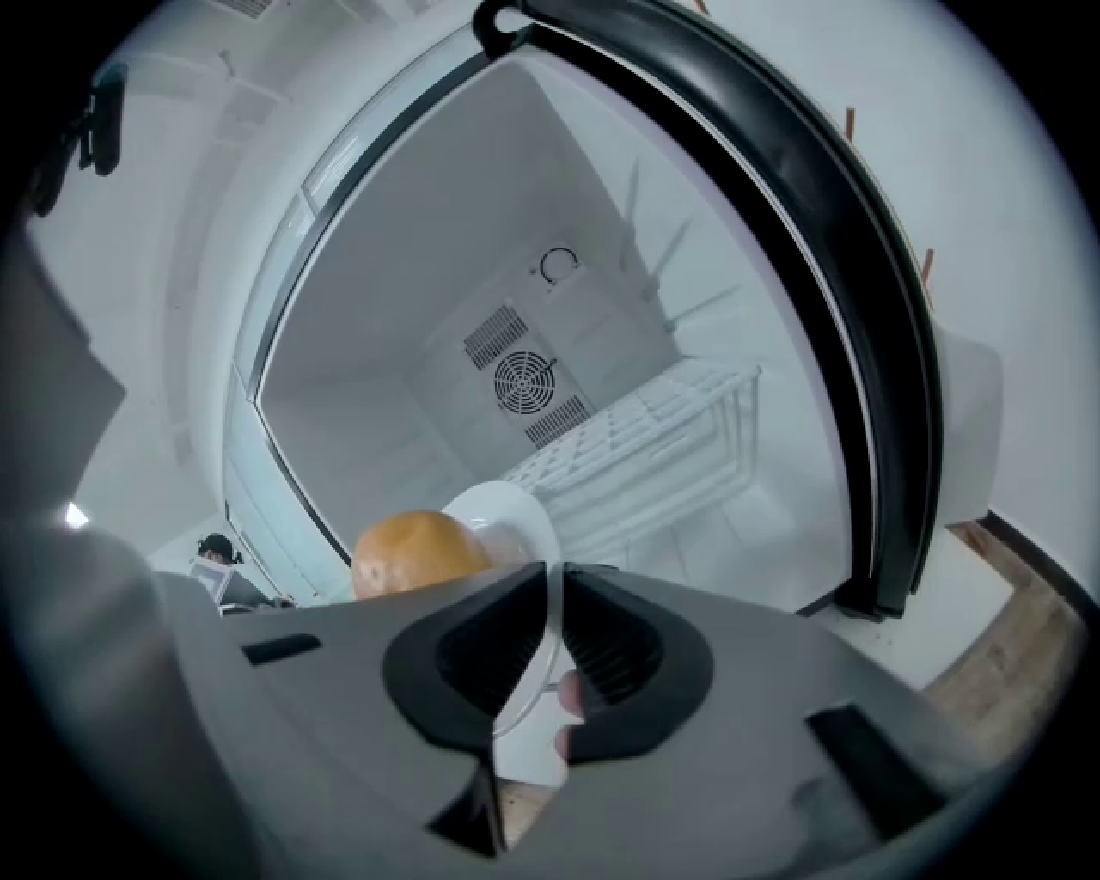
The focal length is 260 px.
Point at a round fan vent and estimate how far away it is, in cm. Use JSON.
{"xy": [525, 373], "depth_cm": 31.8}
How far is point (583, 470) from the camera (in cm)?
16.7
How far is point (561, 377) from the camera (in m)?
0.318
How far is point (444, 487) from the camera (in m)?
0.351
